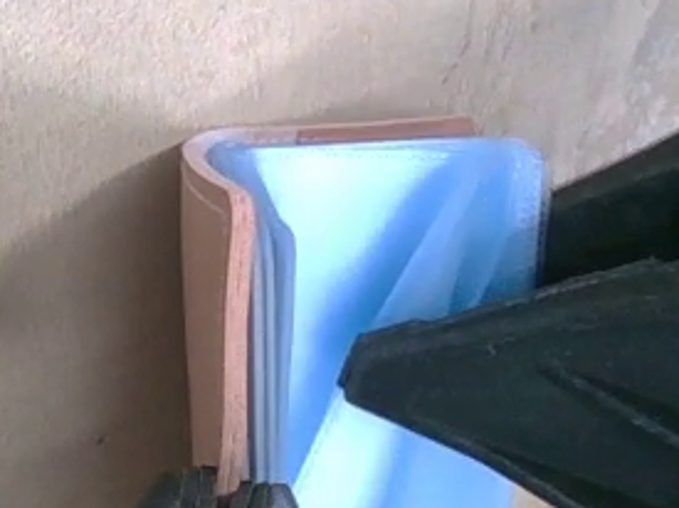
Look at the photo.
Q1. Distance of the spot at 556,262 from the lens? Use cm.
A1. It's roughly 22.6 cm from the lens.

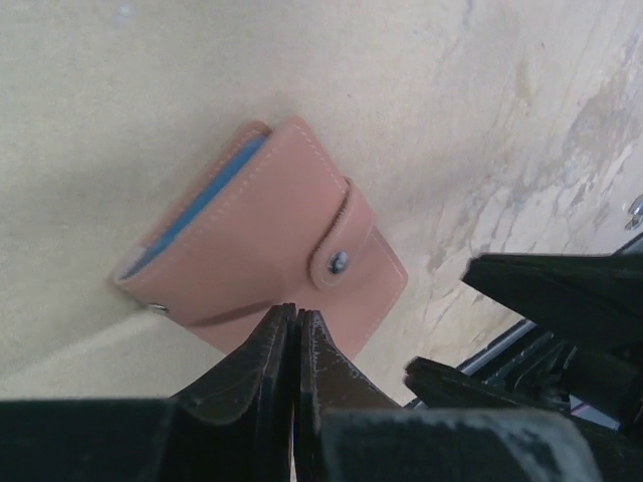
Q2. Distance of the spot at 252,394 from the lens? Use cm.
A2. It's roughly 7.5 cm from the lens.

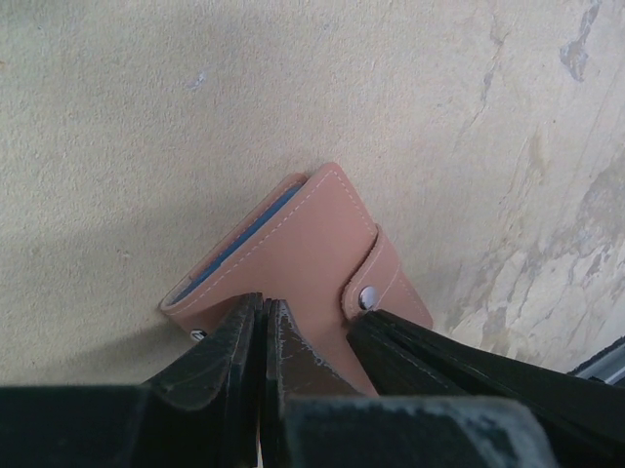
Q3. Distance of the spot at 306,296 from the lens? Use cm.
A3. It's roughly 16.2 cm from the lens.

